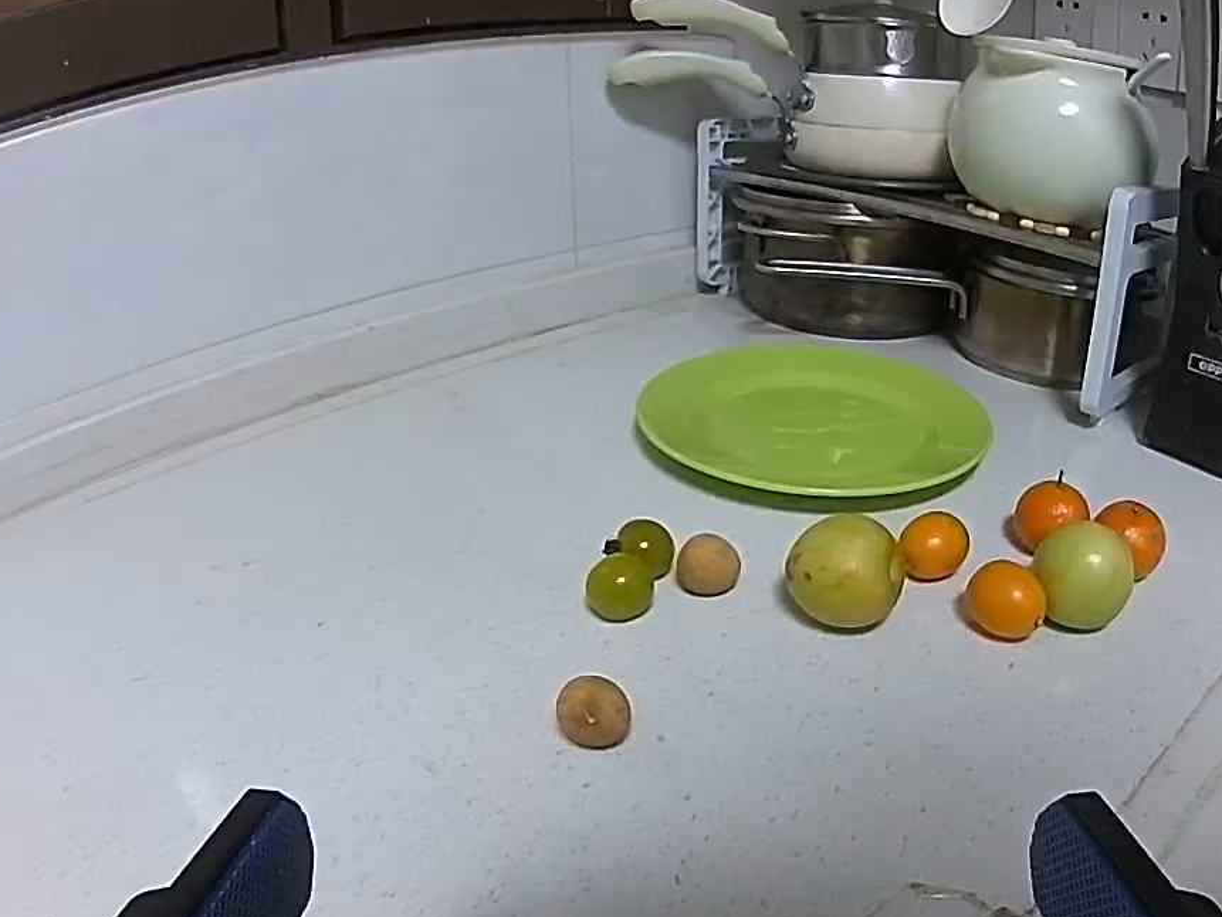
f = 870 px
Operator: Which is the far one, the large yellow-green fruit at x=842, y=568 or the green plate?
Robot: the green plate
Operator: i need the depth for the white jar
Robot: 19.2 in
Operator: How wide do my fingers need to spread to hold the large yellow-green fruit at x=842, y=568?
Robot: 2.0 in
